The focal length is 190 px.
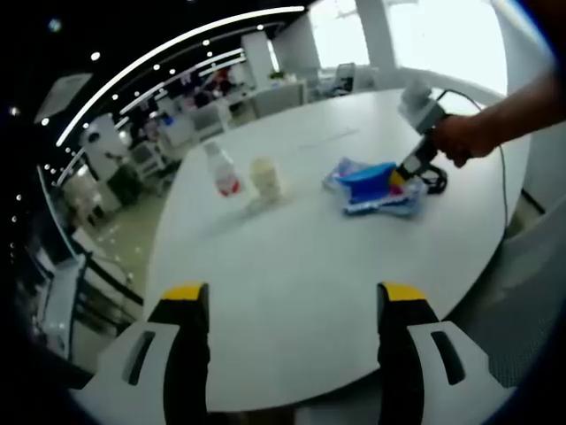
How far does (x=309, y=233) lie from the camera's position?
32.3 cm

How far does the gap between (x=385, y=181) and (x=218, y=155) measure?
0.315 meters

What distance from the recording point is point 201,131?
86.37 inches

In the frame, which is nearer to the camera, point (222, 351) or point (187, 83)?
point (222, 351)

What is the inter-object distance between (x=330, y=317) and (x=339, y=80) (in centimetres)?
312.3

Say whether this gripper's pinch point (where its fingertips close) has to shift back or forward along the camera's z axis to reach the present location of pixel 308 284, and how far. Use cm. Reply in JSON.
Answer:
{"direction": "forward", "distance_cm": 13.0}

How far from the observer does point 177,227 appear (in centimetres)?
42.6

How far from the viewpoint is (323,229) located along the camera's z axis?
1.056ft

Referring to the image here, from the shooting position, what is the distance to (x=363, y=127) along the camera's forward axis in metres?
0.610

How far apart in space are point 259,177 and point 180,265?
0.246 m

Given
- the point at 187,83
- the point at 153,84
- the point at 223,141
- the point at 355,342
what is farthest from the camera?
the point at 153,84

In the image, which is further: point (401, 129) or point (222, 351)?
point (401, 129)

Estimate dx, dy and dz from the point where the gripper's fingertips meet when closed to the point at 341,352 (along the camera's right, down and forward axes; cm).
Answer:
(6.5, 12.4, 4.6)

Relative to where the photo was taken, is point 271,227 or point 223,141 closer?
point 271,227

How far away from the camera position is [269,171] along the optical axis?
360 mm

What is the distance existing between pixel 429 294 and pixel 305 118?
855 mm

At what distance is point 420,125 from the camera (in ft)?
0.731

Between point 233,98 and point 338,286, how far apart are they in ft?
11.265

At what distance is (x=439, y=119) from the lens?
0.671 feet

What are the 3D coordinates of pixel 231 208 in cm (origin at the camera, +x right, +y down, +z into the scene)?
(-13.9, 0.2, 43.0)

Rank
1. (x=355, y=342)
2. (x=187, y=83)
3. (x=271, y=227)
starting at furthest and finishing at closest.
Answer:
(x=187, y=83) → (x=271, y=227) → (x=355, y=342)

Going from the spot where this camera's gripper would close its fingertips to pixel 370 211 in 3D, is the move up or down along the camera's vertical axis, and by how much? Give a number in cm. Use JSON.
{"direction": "up", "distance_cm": 4.4}

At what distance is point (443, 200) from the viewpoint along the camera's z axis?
0.949 feet

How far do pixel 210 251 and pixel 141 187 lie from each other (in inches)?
124.74

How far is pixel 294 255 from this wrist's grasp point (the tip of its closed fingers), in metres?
0.175

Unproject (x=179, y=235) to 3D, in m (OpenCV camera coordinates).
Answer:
(-0.270, 0.067, 0.401)

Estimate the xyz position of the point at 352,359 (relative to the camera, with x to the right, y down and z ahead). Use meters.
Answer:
(0.074, 0.180, 0.160)
